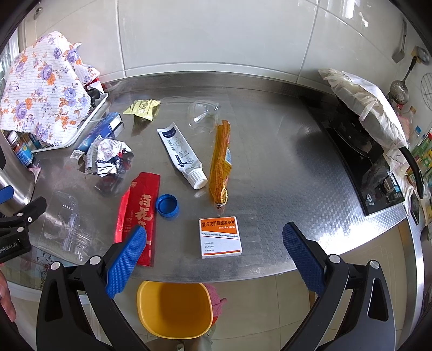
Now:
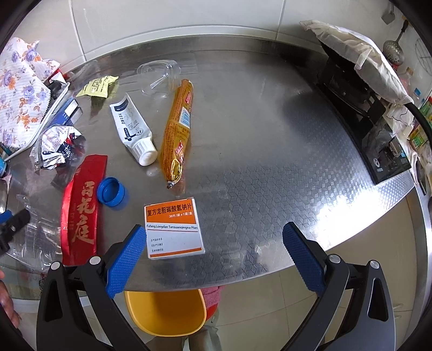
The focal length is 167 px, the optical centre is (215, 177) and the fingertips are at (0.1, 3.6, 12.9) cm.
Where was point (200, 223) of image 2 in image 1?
[239, 233]
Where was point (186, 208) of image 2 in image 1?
[231, 223]
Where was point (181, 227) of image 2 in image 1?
[226, 236]
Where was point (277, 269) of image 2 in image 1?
[286, 270]
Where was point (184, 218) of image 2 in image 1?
[229, 230]
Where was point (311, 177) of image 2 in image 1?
[314, 208]
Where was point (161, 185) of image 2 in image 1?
[209, 205]
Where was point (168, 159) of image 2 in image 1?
[219, 188]
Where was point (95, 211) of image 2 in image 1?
[152, 219]
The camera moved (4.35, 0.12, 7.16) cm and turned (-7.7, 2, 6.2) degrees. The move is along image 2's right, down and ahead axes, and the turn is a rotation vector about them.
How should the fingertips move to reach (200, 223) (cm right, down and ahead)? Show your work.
Same point in image 1: (239, 233)
Lens distortion: too large to triangulate
Depth ~ 15.8 cm
Right of the camera = (x - centre x) * depth / focal length = (200 - 215) * 15.8 / 167 = -1.4 cm
Down from the camera = (y - centre y) * depth / focal length = (223 - 177) * 15.8 / 167 = 4.4 cm
From the fingertips = (right, down, depth) - fingertips = (-1.4, 4.4, 15.8) - (0.1, 3.6, 12.9) = (-1.5, 0.8, 2.9) cm
Between the fingers? no
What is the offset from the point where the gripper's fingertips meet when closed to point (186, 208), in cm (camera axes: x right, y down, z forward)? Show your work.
Same point in image 1: (231, 223)
Lens distortion: small
Without the rotation = (231, 223) rotated by (7.7, -2, -6.2) degrees = (228, 198)
Disparity in x = 228 - 186 = 42 px
Pixels from centre = 228 - 215 = 13 px
Depth = (focal length * move right - pixels from centre * move ahead) / disparity = (167 * 4.35 - 13 * 7.16) / 42 = (726.45 - 93.08) / 42 = 633.37 / 42 = 15.1 cm
Right of the camera = (x - centre x) * depth / focal length = (186 - 215) * 15.1 / 167 = -2.6 cm
Down from the camera = (y - centre y) * depth / focal length = (208 - 177) * 15.1 / 167 = 2.8 cm
From the fingertips = (right, down, depth) - fingertips = (-2.6, 2.8, 15.1) - (0.1, 3.6, 12.9) = (-2.7, -0.8, 2.2) cm
Between the fingers? no
